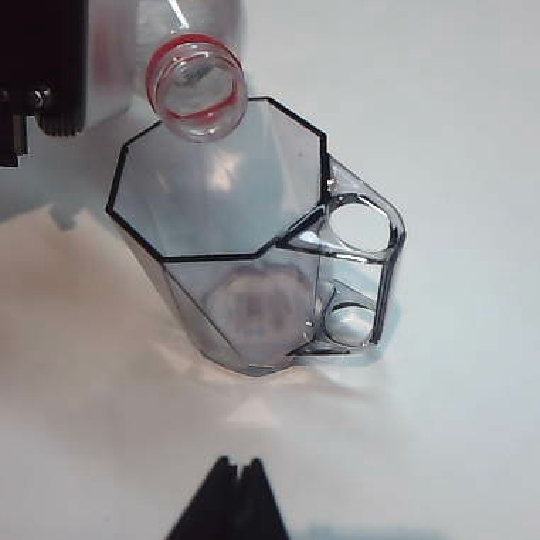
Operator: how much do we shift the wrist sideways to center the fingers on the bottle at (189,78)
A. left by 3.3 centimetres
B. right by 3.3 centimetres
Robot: A.
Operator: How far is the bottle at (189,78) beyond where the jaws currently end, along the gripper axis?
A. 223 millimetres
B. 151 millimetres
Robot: B.
